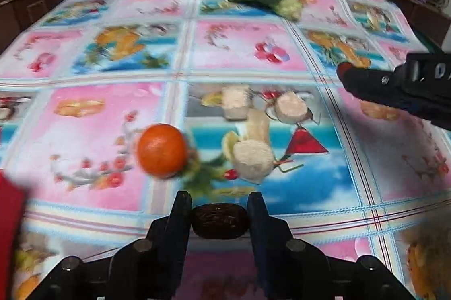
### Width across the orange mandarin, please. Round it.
~3 cm.

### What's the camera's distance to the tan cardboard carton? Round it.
Not in this picture.

